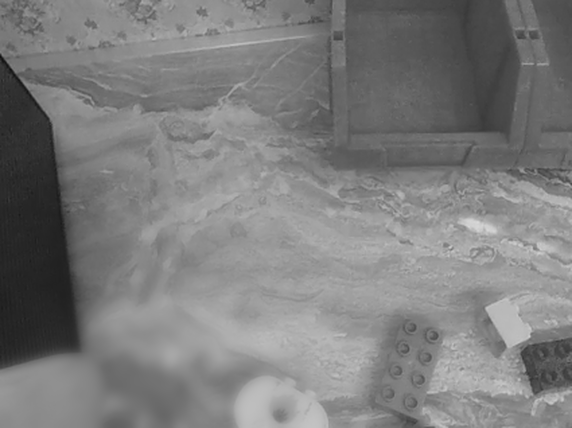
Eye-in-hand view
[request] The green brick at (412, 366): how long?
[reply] About 6.4 cm.
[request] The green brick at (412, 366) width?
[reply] About 3.1 cm.
